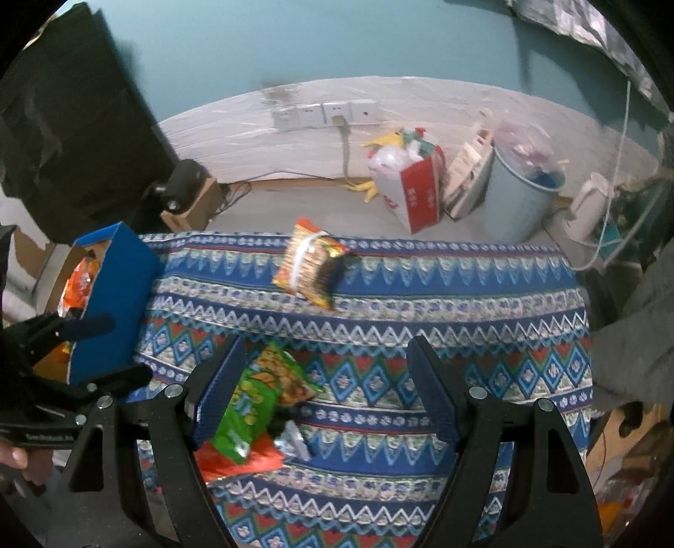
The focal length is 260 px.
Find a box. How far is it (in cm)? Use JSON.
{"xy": [114, 304], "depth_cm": 28.7}
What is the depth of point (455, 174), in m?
0.680
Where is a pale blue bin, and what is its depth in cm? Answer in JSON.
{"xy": [520, 194], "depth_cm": 51.2}
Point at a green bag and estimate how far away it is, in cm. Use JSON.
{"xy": [253, 405], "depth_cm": 20.5}
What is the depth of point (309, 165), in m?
0.894
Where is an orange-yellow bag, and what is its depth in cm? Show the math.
Pixel: (312, 264)
Endpoints: (301, 298), (327, 233)
Apparent span = √((327 - 301)² + (298 - 233)²) = 70 px
Actual span ≈ 7.9 cm
Depth = focal length · actual span / apparent span = 260 · 7.9 / 70 = 29.3 cm
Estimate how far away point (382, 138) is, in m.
0.646
